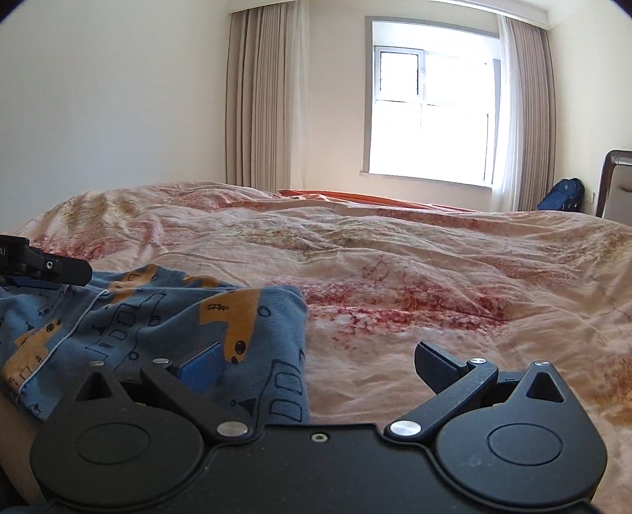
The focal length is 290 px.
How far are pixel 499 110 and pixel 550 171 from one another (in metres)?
0.933

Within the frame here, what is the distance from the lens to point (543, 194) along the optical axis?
81.55 inches

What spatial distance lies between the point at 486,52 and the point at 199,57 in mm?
2910

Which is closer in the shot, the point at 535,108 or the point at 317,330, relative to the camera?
the point at 317,330

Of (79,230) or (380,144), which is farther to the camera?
(380,144)

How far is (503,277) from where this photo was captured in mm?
305

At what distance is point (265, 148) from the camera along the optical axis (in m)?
2.532

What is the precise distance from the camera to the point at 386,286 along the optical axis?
296 millimetres

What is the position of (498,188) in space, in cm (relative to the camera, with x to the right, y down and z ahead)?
(165.9, -77.9, 229.8)

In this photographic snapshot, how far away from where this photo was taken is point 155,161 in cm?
174.9

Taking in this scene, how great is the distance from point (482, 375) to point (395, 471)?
4.6 cm

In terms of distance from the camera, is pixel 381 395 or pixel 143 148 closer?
pixel 381 395

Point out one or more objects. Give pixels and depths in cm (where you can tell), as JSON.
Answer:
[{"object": "bright window", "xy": [430, 119]}, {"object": "pants", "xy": [138, 316], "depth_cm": 19.4}]

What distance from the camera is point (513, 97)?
6.083 ft

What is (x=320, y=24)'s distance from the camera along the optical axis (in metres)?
2.106

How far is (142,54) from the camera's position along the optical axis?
1.294 metres

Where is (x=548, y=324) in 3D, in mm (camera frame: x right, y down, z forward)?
(209, 47, 207)

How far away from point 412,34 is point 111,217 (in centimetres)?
320.7
